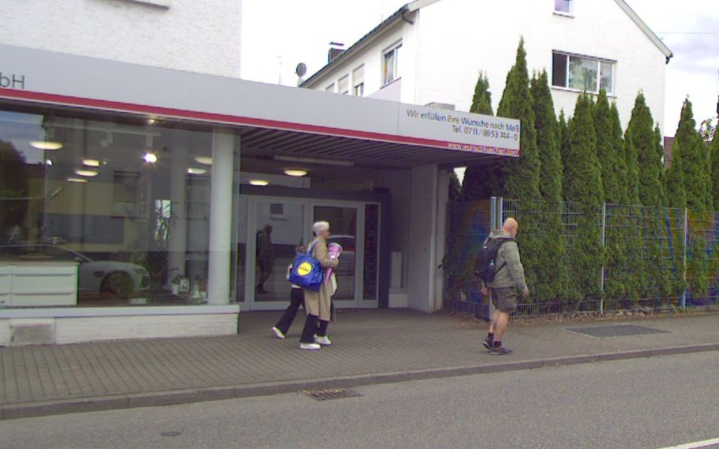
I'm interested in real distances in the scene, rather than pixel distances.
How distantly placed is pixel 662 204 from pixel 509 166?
4.00 meters

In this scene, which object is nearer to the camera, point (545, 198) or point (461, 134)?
point (461, 134)

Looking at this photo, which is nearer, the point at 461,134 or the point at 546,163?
the point at 461,134

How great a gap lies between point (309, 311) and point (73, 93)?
151 inches

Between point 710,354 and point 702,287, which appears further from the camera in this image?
point 702,287

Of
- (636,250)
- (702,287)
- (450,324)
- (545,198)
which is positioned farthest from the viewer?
(702,287)

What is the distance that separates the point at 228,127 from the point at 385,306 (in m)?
5.04

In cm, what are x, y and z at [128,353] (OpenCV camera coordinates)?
(-265, 145, 897)

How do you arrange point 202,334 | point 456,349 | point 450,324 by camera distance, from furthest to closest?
point 450,324, point 202,334, point 456,349

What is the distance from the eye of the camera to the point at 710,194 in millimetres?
15769

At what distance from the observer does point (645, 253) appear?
14333 mm

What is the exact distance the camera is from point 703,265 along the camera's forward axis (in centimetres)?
1532

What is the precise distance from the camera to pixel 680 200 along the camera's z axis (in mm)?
15009

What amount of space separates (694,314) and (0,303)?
11.4m

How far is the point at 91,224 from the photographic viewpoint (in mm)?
18246

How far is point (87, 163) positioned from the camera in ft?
66.0

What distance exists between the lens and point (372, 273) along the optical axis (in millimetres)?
15076

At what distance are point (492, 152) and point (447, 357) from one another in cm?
488

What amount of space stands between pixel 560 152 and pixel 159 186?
786cm

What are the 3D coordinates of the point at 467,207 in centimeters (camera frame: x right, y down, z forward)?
(206, -30, 1375)

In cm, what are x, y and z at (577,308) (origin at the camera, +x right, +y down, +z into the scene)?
(414, 154, 1346)

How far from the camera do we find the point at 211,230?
10.7 m

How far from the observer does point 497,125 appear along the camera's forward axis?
39.7 ft
